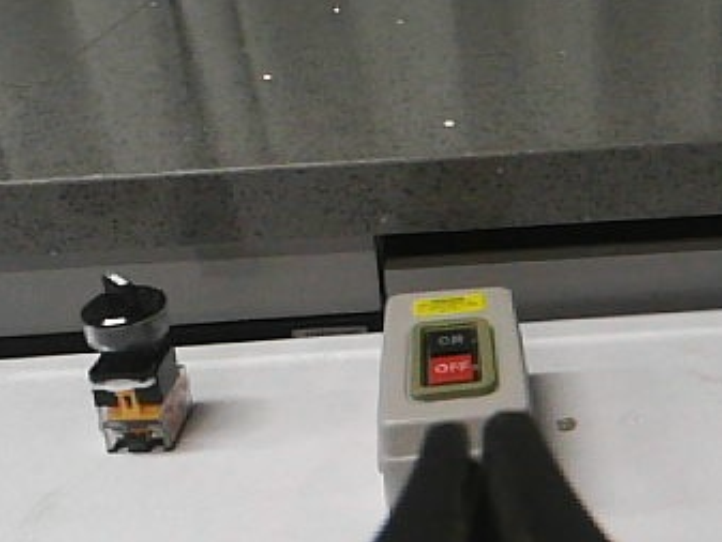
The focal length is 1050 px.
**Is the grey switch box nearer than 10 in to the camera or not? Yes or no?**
No

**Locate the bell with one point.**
There isn't a bell in this view.

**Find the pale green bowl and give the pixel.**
I don't see any pale green bowl in this image.

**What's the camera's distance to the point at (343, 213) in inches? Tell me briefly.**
The range from the camera to the point at (343, 213) is 20.1 in.

